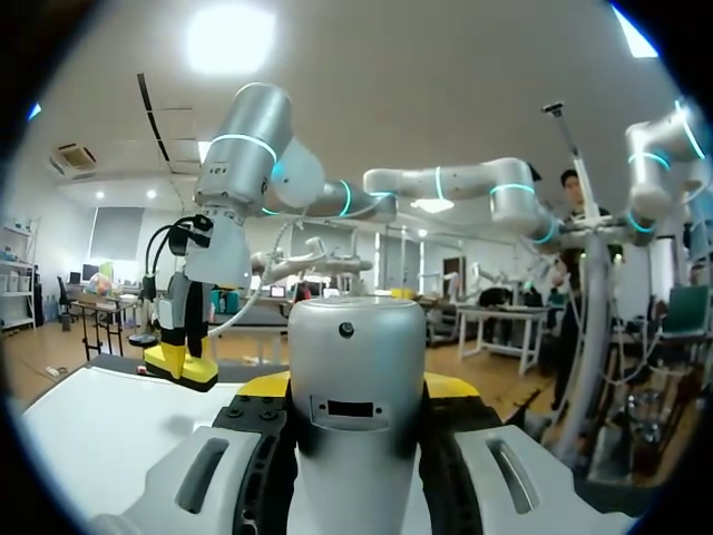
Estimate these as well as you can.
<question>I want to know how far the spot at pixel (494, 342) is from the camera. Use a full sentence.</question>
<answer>The spot at pixel (494, 342) has a depth from the camera of 135.9 in.</answer>
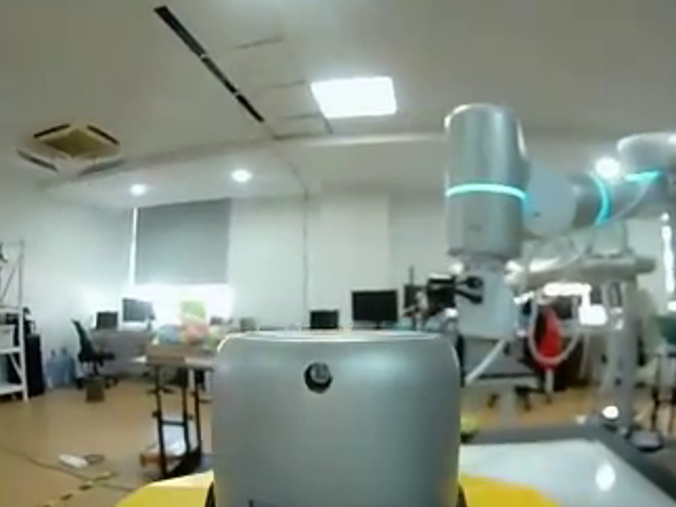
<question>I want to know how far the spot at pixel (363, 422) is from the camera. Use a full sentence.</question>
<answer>The spot at pixel (363, 422) has a depth from the camera of 2.7 in.</answer>
